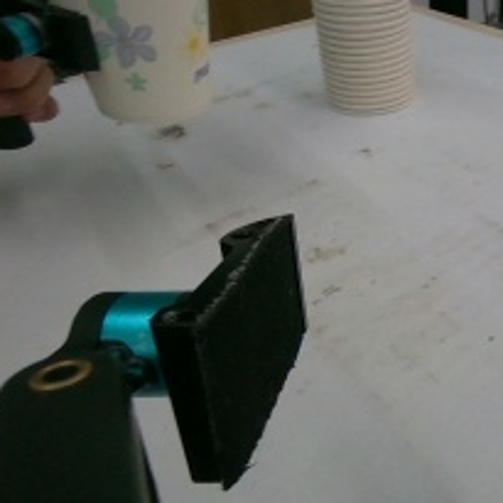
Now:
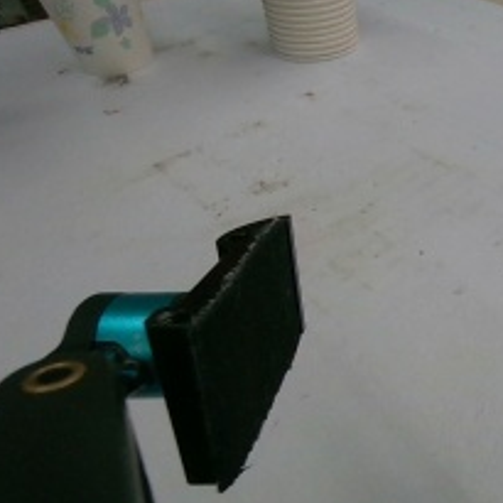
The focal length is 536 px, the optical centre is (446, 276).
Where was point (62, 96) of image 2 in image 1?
[119, 148]
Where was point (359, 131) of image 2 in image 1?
[418, 192]
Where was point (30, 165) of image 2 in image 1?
[83, 222]
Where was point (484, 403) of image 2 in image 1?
out of view
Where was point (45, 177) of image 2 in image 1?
[97, 236]
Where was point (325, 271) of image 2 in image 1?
[385, 356]
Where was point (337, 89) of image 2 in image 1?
[394, 146]
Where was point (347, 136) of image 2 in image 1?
[405, 198]
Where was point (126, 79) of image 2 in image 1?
[182, 131]
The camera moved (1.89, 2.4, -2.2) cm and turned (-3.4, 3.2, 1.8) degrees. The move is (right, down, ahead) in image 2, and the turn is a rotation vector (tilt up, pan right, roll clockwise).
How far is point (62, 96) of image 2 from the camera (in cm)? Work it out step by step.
In image 1: (119, 148)
Lens distortion: small
With the camera's turn undone = (119, 148) rotated by (3.4, -3.2, -1.8) degrees = (66, 120)
Parallax in y = 120 - 96 = 24 px
Pixels from centre = 120 - 276 = -156 px
Depth = (focal length × move down - pixels from centre × move ahead) / parallax = (536 × 2.4 - (-156) × (-2.2)) / 24 = (1286.4 - 343.2) / 24 = 943.2 / 24 = 39.3 cm
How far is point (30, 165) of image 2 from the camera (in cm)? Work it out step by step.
In image 1: (83, 222)
Lens distortion: small
With the camera's turn undone = (83, 222) rotated by (3.4, -3.2, -1.8) degrees = (33, 199)
Parallax in y = 199 - 165 = 34 px
Pixels from centre = 199 - 276 = -77 px
Depth = (focal length × move down - pixels from centre × move ahead) / parallax = (536 × 2.4 - (-77) × (-2.2)) / 34 = (1286.4 - 169.4) / 34 = 1117 / 34 = 32.9 cm
